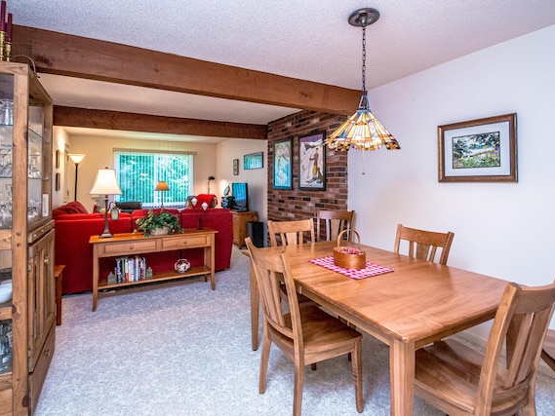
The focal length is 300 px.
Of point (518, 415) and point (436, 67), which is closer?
point (518, 415)

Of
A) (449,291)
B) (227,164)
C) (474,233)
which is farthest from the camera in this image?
(227,164)

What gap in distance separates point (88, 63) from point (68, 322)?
85.2 inches

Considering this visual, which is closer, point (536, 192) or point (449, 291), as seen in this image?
point (449, 291)

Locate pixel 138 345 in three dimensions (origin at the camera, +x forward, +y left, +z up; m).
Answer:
(2.32, 1.06, -1.05)

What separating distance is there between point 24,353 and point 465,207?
3.07 meters

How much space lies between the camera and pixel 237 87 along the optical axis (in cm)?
271

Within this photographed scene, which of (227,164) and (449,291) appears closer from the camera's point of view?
(449,291)

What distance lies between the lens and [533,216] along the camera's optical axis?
2.12 m

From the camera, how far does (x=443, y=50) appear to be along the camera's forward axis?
92.5 inches

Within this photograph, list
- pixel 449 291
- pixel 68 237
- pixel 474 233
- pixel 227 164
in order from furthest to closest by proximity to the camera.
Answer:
pixel 227 164 > pixel 68 237 > pixel 474 233 > pixel 449 291

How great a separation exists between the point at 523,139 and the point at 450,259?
1085 millimetres

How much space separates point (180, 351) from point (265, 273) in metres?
1.20

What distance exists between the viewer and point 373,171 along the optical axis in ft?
10.9

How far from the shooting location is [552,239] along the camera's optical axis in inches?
80.0

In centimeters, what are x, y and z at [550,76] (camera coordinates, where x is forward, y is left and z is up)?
(202, -181, 87)

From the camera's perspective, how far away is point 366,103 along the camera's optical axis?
6.06 ft

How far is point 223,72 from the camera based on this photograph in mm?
2646

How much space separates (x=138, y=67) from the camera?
2.32 meters

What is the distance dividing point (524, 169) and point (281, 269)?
6.43ft

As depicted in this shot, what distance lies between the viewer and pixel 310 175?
13.6ft

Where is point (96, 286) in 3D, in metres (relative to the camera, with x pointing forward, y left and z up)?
(2.97, 1.77, -0.77)

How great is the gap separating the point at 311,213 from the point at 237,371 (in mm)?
2507
